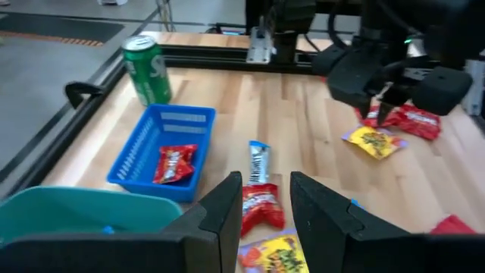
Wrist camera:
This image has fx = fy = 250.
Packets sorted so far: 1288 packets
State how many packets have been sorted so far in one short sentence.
So far, 1288 packets have been sorted.
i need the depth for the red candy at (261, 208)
Around 12.4 inches
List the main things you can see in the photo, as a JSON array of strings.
["green can", "blue tray", "teal bin", "red packets", "yellow packets", "wooden tabletop", "black robot arm", "black gripper fingers"]
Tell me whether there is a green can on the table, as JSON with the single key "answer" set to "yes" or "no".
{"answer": "yes"}
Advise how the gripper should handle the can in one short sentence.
Grip it gently around its sides and keep it upright so it isn't dented or spilled.
